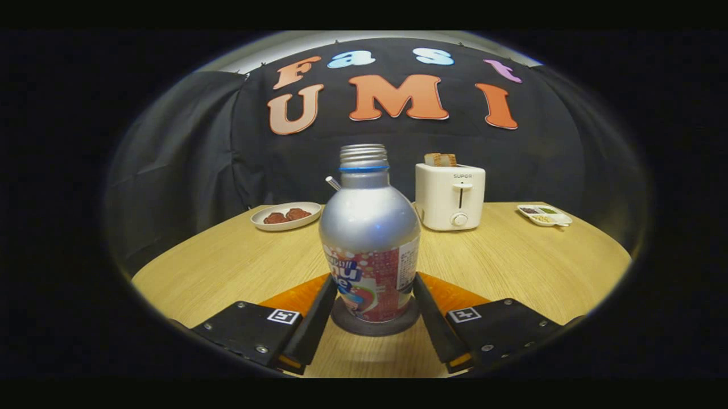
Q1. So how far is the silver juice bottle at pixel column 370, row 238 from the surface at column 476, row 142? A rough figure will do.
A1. Approximately 715 millimeters.

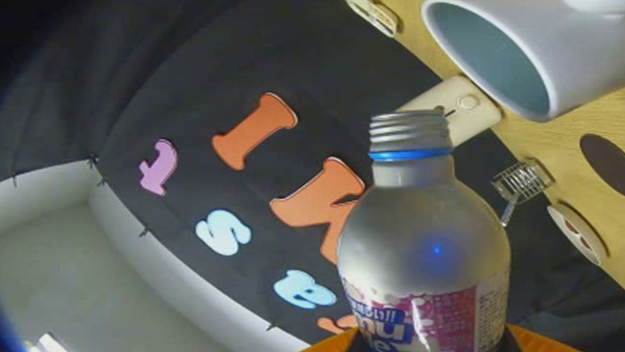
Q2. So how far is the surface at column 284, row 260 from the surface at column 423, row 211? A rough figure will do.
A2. Approximately 1030 millimeters.

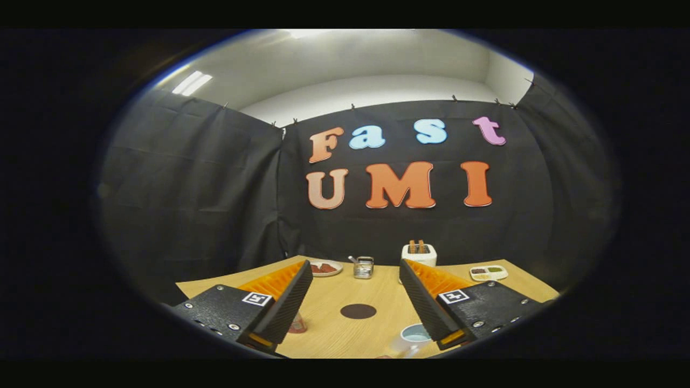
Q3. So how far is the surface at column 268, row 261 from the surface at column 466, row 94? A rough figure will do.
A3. Approximately 2410 millimeters.

